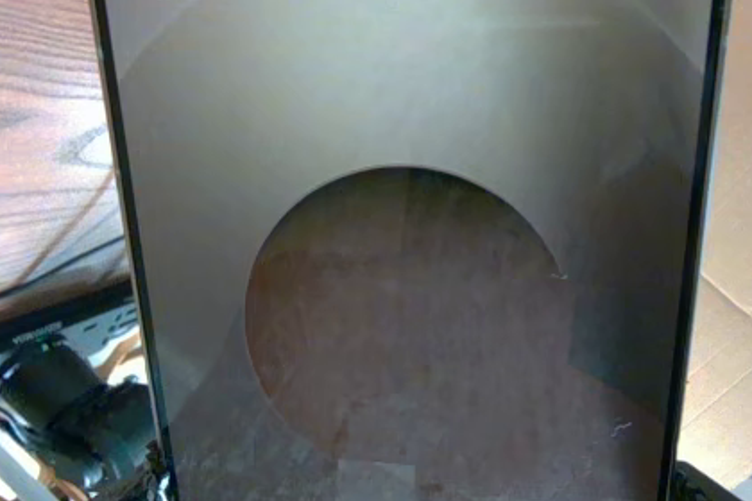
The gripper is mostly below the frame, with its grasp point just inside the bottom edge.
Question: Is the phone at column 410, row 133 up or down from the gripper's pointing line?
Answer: Up.

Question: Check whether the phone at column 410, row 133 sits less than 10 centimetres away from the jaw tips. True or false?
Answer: True.

